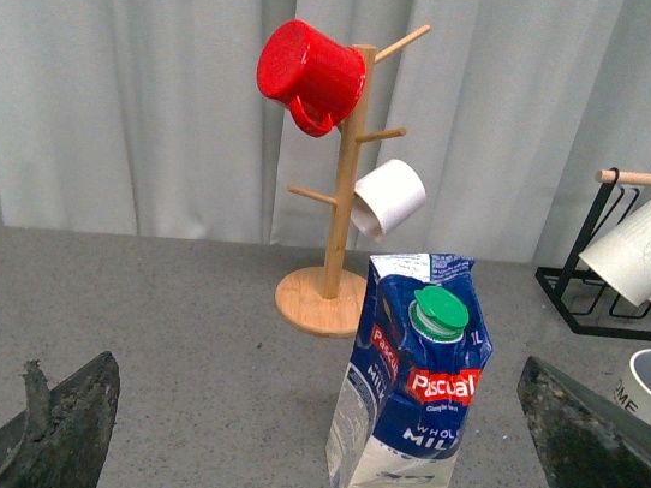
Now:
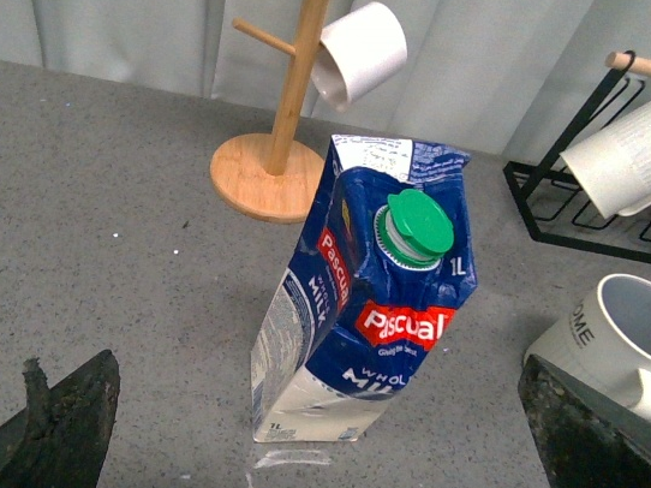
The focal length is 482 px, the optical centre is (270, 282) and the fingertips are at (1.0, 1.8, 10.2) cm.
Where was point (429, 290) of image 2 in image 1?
[458, 357]
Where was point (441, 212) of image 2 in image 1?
[457, 300]
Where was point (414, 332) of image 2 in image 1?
[453, 392]
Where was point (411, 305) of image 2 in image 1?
[447, 371]
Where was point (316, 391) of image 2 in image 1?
[384, 456]
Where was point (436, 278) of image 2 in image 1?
[462, 348]
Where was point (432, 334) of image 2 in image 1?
[467, 392]
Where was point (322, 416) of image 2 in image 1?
out of view
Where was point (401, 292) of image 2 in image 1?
[437, 361]
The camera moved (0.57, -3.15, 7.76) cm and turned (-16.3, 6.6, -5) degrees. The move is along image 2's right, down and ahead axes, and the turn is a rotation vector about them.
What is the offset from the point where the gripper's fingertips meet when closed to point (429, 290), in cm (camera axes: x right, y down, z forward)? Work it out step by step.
Match in image 1: (458, 357)
Lens distortion: small
Without the rotation = (458, 357) rotated by (16.3, -6.6, 5) degrees = (394, 232)
Shift in y = 232 - 290 = -58 px
Pixels from centre = 232 - 282 = -50 px
Depth = (focal length × move down - pixels from centre × move ahead) / shift = (482 × (-3.15) - (-50) × 7.76) / (-58) = (-1518.3 - (-388)) / (-58) = -1130.3 / (-58) = 19.5 cm
Right of the camera = (x - centre x) × depth / focal length = (429 - 270) × 19.5 / 482 = 6.4 cm
Down from the camera = (y - centre y) × depth / focal length = (290 - 282) × 19.5 / 482 = 0.3 cm
Offset = (right, down, depth) - fingertips = (6.4, 0.3, 19.5) - (1.0, 1.8, 10.2) = (5.4, -1.5, 9.3) cm
Between the fingers? no
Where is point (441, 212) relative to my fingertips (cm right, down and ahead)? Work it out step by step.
Match in image 1: (457, 300)
Lens distortion: small
Without the rotation = (457, 300) rotated by (16.3, -6.6, 5) degrees = (403, 176)
Shift in x = 403 - 441 = -38 px
Pixels from centre = 403 - 270 = 133 px
Depth = (focal length × move right - pixels from centre × move ahead) / shift = (482 × 0.57 - 133 × 7.76) / (-38) = (274.74 - 1032.08) / (-38) = -757.34 / (-38) = 19.9 cm
Right of the camera = (x - centre x) × depth / focal length = (441 - 270) × 19.9 / 482 = 7.1 cm
Down from the camera = (y - centre y) × depth / focal length = (212 - 282) × 19.9 / 482 = -2.9 cm
Offset = (right, down, depth) - fingertips = (7.1, -2.9, 19.9) - (1.0, 1.8, 10.2) = (6.1, -4.7, 9.7) cm
Between the fingers? no
